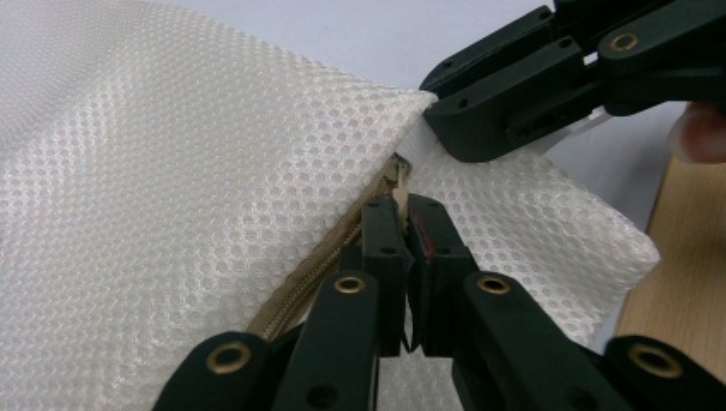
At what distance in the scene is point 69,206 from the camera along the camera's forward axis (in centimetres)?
14.9

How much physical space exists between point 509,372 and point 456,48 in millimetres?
208

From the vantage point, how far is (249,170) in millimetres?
128

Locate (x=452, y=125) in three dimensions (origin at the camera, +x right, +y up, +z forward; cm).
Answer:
(2.6, 2.3, 10.8)

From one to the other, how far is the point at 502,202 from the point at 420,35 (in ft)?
0.507

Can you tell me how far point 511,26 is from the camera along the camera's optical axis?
4.71 inches

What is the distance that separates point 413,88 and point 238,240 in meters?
0.128

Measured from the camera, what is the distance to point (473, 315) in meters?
0.064

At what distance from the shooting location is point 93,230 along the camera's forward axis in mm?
133

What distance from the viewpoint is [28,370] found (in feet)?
0.382

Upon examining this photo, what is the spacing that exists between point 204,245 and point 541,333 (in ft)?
0.334

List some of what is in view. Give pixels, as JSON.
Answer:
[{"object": "zipper", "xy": [310, 283]}]

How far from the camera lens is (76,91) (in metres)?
0.180

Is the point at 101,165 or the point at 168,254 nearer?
the point at 168,254

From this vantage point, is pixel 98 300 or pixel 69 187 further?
pixel 69 187

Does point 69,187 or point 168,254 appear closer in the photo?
point 168,254

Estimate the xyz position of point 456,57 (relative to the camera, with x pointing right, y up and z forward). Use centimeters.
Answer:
(3.1, 4.9, 12.3)

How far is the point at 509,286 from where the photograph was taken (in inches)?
2.67
